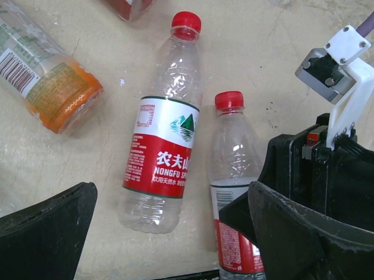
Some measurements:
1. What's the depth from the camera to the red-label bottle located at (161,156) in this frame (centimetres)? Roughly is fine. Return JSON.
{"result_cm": 24}
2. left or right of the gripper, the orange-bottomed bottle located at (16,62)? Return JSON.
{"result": "left"}
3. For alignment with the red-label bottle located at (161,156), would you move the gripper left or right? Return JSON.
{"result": "left"}
